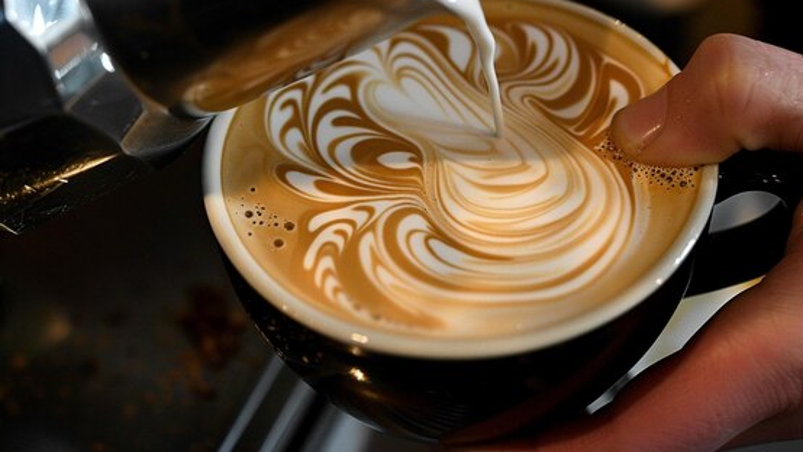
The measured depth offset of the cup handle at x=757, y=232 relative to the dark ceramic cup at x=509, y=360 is 2.0 inches.
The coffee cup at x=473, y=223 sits 12.3 inches from the camera.
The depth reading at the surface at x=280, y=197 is 12.4 inches.
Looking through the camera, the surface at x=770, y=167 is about 12.8 inches away.
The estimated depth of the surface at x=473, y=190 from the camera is 12.7 inches.
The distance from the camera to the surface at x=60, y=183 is 11.7 inches.
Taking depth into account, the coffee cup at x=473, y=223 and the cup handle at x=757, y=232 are 2.7 inches apart.
